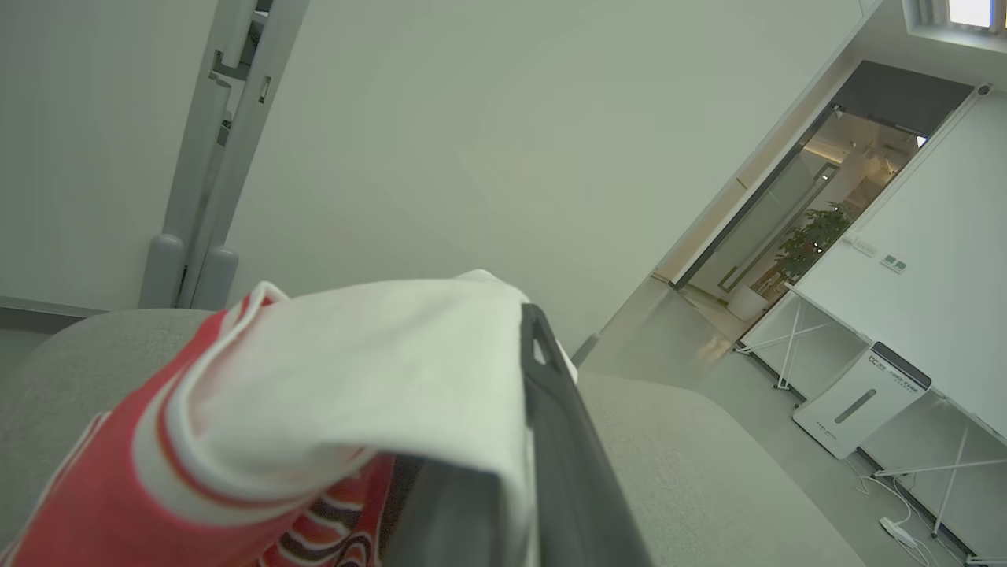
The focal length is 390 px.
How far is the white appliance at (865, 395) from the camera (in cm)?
211.7
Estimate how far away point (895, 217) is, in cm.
247.8
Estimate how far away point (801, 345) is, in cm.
283.7
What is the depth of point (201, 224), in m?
0.537
